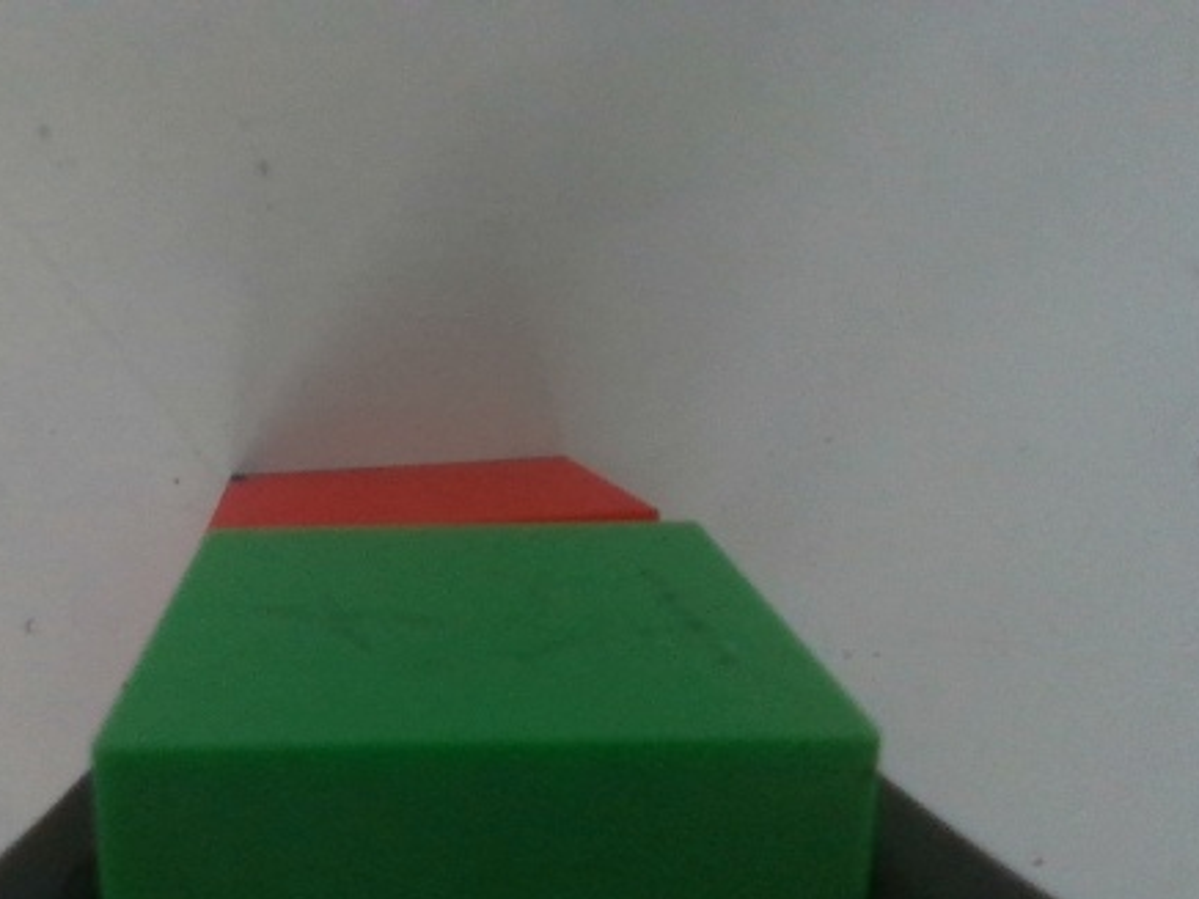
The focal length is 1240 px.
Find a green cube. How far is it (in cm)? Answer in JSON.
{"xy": [488, 743], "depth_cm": 7.9}
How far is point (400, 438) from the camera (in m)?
0.177
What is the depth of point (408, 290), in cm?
17.3
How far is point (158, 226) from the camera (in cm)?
17.0
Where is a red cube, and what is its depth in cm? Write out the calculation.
Pixel: (427, 493)
Edges: (220, 498), (619, 488)
Size in pixels = sqrt((619 - 220)^2 + (498 - 488)^2) = 399 px
Real size ≈ 5.5 cm
Depth = focal length * real size / size in pixels = 1240 * 5.5 / 399 = 17.1 cm
